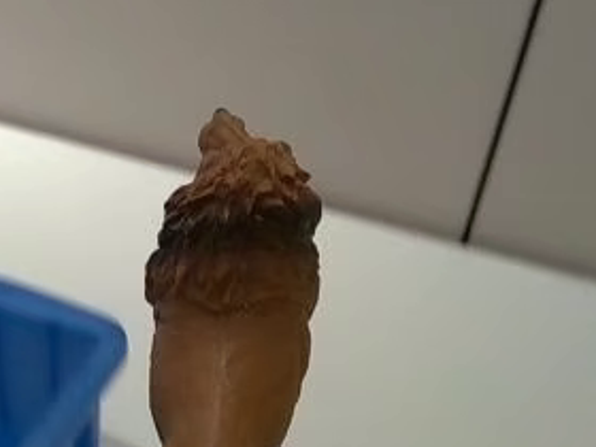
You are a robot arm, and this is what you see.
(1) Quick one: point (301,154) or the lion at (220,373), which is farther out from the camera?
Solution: Point (301,154)
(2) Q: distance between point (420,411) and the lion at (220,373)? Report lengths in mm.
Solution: 237 millimetres
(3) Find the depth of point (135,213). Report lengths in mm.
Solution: 470 millimetres
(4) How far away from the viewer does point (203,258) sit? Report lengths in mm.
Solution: 158 millimetres
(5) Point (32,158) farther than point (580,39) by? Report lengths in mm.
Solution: 78 millimetres
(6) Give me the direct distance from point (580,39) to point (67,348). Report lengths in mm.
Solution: 287 millimetres
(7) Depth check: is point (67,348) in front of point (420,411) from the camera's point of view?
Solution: Yes
